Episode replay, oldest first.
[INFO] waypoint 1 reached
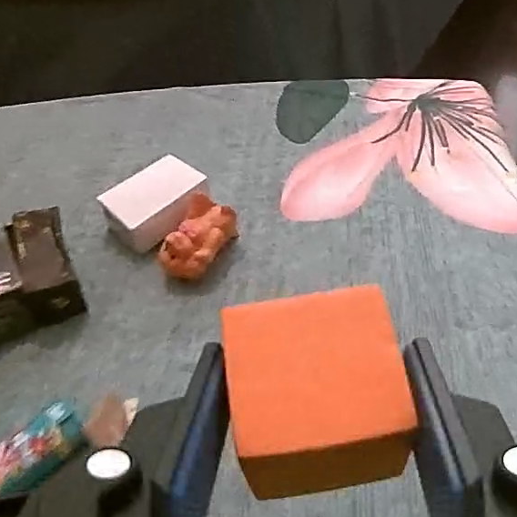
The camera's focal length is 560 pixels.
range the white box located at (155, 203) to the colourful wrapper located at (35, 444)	5 in
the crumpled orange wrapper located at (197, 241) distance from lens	10 in
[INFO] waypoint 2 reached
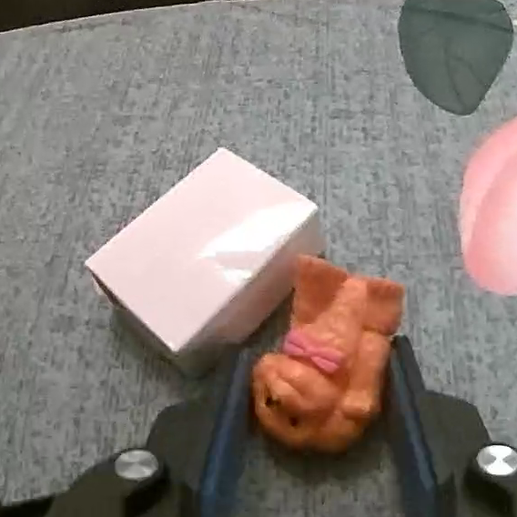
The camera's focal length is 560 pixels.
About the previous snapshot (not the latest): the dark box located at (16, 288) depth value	9 in
